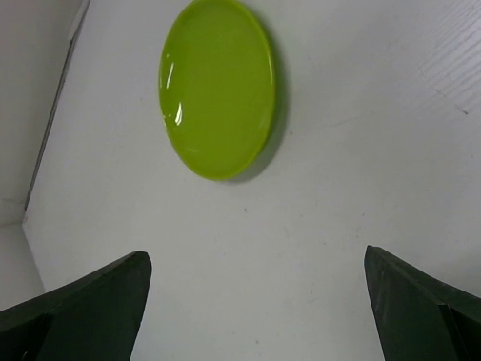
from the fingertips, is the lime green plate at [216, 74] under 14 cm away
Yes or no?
No.
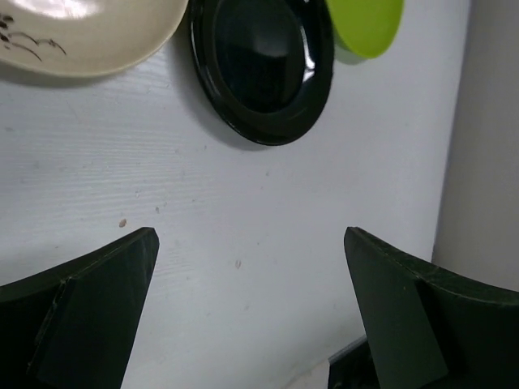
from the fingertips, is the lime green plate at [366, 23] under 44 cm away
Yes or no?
Yes.
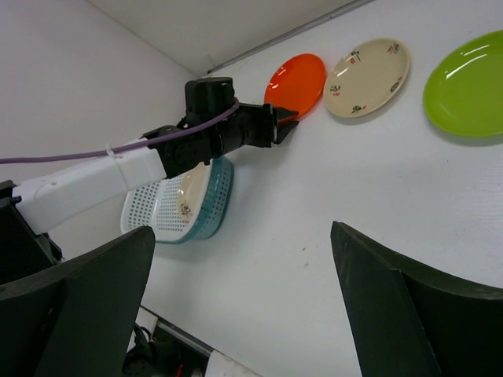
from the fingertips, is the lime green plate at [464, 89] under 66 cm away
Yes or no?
Yes.
